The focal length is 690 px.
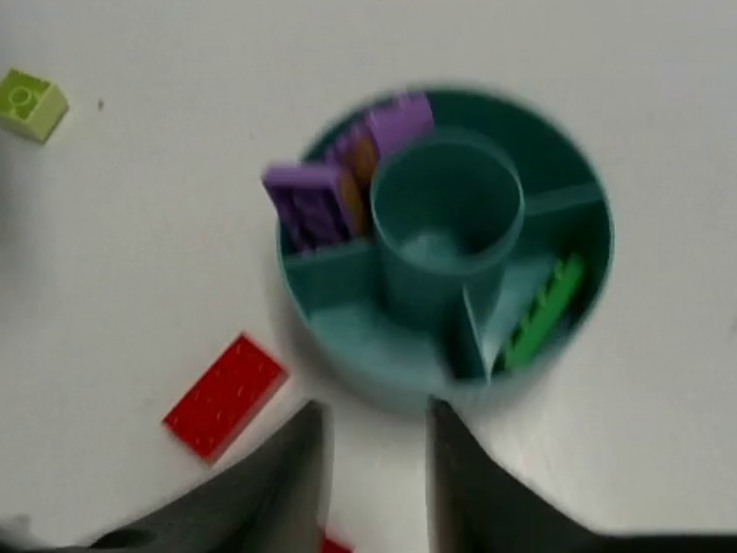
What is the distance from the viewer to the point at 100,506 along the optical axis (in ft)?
1.177

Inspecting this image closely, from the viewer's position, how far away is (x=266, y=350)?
1.266 feet

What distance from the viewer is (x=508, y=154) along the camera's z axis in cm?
35.6

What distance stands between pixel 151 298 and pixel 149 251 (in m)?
0.030

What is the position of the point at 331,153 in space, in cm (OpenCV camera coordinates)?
(-1.6, -5.6, 32.1)

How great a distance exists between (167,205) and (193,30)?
5.10 inches

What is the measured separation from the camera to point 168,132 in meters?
0.445

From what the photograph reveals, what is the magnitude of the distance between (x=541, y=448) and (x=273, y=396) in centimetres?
14.8

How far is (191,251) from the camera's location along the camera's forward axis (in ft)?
1.354

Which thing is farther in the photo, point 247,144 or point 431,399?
point 247,144

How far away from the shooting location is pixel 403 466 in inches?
14.02

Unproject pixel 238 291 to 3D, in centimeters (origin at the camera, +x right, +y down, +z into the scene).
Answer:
(-7.4, 0.9, 40.1)

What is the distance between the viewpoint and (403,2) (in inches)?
18.63

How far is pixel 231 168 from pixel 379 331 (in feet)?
0.485

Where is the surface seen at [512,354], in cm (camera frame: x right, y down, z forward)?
(6.7, 3.6, 31.6)

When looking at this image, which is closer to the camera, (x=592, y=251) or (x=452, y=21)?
(x=592, y=251)

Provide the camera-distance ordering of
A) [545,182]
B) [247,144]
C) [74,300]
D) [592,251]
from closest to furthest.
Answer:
1. [592,251]
2. [545,182]
3. [74,300]
4. [247,144]

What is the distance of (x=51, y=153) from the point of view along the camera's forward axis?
445mm

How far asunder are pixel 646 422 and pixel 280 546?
314mm

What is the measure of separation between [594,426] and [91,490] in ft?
0.888

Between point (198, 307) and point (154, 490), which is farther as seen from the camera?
point (198, 307)

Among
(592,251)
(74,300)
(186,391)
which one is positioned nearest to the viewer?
(592,251)

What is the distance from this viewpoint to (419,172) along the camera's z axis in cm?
31.2
